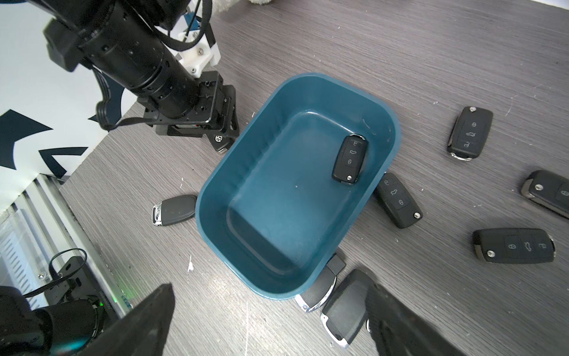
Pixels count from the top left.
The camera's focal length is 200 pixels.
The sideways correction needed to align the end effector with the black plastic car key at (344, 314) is 74 mm to the right.
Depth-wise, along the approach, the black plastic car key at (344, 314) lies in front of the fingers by 73 mm.
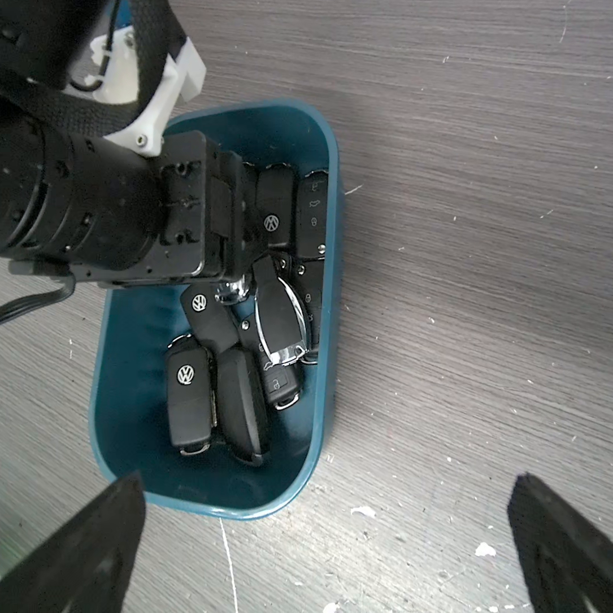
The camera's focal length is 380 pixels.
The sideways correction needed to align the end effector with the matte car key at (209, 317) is 101 mm to the left.
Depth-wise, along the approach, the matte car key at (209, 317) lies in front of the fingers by 180 mm.
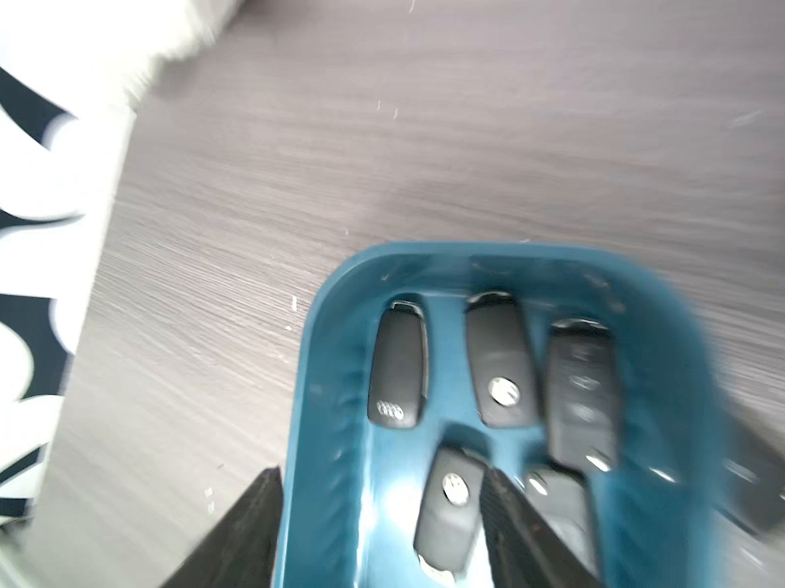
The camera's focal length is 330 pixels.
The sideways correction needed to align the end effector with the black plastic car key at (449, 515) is 30 mm to the right.
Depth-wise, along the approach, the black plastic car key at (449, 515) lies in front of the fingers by 49 mm.
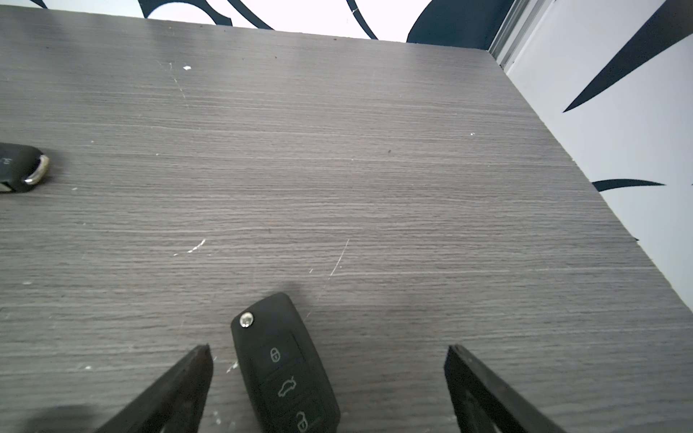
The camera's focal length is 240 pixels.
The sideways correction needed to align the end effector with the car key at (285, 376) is 25 mm to the left.
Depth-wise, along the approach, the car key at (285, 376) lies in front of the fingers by 7 mm.
